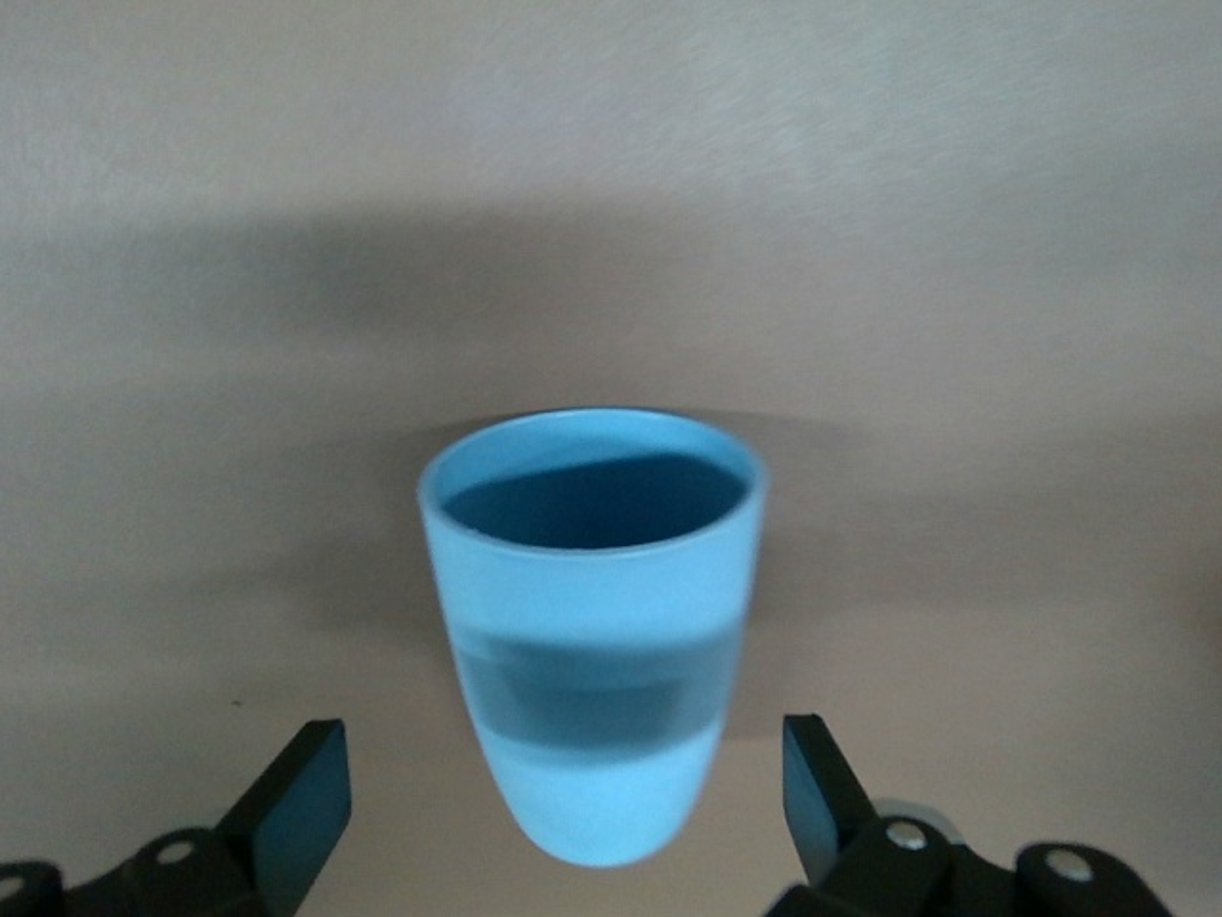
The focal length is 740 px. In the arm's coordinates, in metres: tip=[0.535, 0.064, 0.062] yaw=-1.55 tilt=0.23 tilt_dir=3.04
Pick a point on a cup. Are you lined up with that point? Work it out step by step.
Cup: pixel (592, 631)
Spot straight below the gripper: (569, 712)
Error right in the picture ≈ 0.006 m
Error up in the picture ≈ 0.023 m
Picture right, in the arm's axes = (cos(yaw), sin(yaw)) = (cos(-1.55), sin(-1.55)) = (0.021, -1.000)
Picture up, in the arm's axes = (-sin(yaw), cos(yaw)) = (1.000, 0.021)
Move = error right * picture right + error up * picture up = 0.006 * (0.021, -1.000) + 0.023 * (1.000, 0.021) = (0.023, -0.006) m
Goal = tip + move = (0.535, 0.064) + (0.023, -0.006) = (0.558, 0.058) m
Length of the move = sqrt(0.023^2 + (-0.006)^2) = 0.024 m
Lined up (within 0.02 m)? 0.024 >= 0.02, so no
